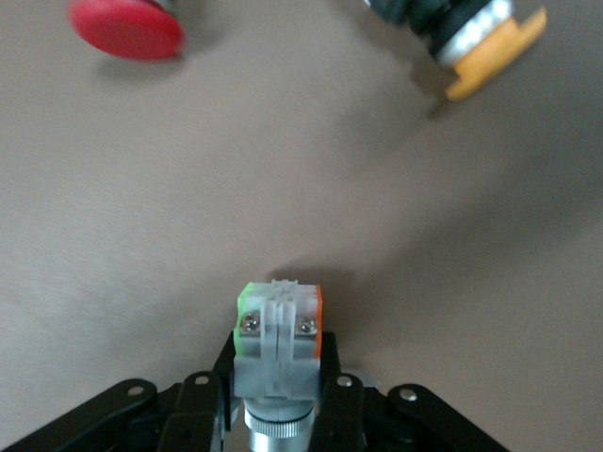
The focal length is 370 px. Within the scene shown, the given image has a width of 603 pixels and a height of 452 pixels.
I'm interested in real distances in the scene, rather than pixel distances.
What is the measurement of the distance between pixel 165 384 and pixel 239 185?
0.320 ft

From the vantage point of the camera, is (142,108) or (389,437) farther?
(142,108)

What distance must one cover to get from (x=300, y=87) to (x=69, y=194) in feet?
0.366

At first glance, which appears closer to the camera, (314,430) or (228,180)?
(314,430)

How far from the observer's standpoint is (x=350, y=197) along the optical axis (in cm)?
15.9

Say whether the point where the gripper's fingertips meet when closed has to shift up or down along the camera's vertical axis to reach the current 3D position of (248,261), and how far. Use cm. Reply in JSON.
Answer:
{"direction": "up", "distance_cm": 4.8}

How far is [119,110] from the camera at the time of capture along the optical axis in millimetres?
157

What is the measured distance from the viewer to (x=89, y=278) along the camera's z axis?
16.3 centimetres

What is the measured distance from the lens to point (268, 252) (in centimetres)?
16.1

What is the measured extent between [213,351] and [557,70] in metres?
0.194

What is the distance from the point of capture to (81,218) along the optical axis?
6.33 inches

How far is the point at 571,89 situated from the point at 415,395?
0.143 meters

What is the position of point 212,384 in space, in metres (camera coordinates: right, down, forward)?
(-0.030, 0.050, 0.117)

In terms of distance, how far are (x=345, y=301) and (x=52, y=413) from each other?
0.146 metres

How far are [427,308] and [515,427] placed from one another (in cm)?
7.1

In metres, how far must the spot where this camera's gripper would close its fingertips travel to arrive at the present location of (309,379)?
0.040

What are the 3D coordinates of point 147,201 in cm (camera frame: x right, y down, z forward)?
(-6.9, -1.3, 16.0)

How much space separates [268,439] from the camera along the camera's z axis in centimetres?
13.5

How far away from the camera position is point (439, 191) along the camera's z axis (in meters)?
0.159

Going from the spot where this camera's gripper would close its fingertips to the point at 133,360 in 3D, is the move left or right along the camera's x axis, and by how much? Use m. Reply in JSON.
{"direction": "left", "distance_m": 0.068}

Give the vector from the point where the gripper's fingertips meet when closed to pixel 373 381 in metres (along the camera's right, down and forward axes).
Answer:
(0.042, 0.007, 0.001)

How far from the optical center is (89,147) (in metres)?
0.158

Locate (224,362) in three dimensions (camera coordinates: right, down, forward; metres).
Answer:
(-0.029, 0.048, 0.133)

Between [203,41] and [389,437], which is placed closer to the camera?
[389,437]

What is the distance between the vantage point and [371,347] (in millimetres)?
164
